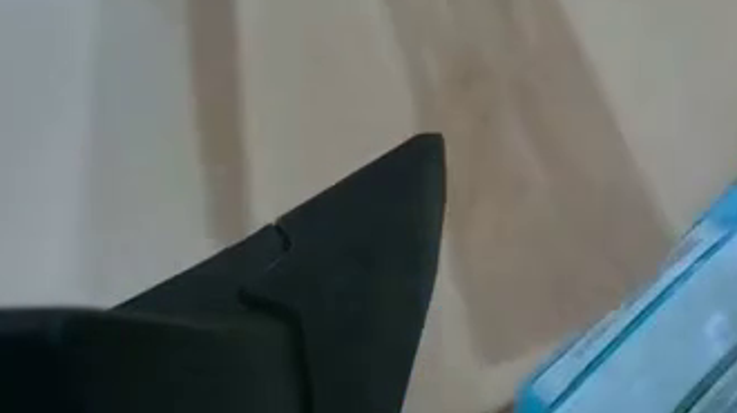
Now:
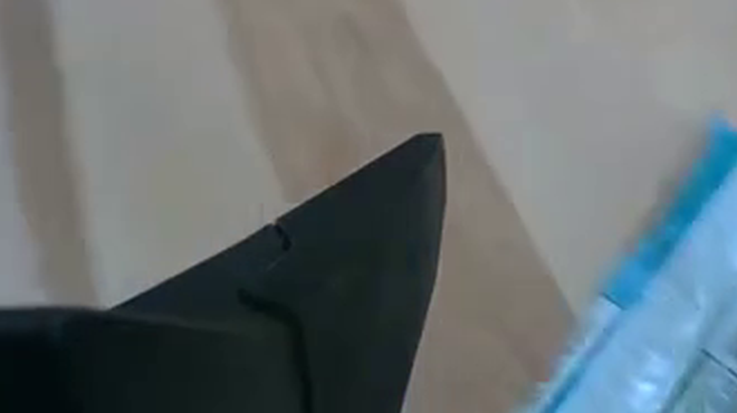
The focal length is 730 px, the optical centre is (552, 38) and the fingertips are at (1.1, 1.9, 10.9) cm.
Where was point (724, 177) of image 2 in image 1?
out of view
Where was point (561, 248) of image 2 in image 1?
[670, 182]
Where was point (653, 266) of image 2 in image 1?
out of view
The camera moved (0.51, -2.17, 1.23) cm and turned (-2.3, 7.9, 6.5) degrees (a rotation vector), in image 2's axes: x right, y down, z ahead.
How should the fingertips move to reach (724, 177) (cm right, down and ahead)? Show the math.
Match in image 1: out of view, so can't triangulate
Depth ~ 15.6 cm
Right of the camera = (x - centre x) * depth / focal length = (724 - 552) * 15.6 / 730 = 3.7 cm
Down from the camera = (y - centre y) * depth / focal length = (177 - 38) * 15.6 / 730 = 3.0 cm
From the fingertips = (right, down, depth) - fingertips = (3.7, 3.0, 15.6) - (1.1, 1.9, 10.9) = (2.6, 1.1, 4.7) cm
If I closed now, would that point be between the fingertips? no
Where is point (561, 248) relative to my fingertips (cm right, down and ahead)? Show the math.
Match in image 1: (670, 182)
Lens distortion: small
Corrected for the turn = (670, 182) rotated by (2.3, -7.9, -6.5) degrees = (582, 142)
Parallax in y = 142 - 248 = -106 px
Pixels from centre = 142 - 38 = 104 px
Depth = (focal length * move down - pixels from centre * move ahead) / parallax = (730 * (-2.17) - 104 * 1.23) / (-106) = (-1584.1 - 127.92) / (-106) = -1712.02 / (-106) = 16.2 cm
Right of the camera = (x - centre x) * depth / focal length = (561 - 552) * 16.2 / 730 = 0.2 cm
Down from the camera = (y - centre y) * depth / focal length = (248 - 38) * 16.2 / 730 = 4.7 cm
From the fingertips = (right, down, depth) - fingertips = (0.2, 4.7, 16.2) - (1.1, 1.9, 10.9) = (-0.9, 2.8, 5.3) cm
If I closed now, would that point be between the fingertips? no
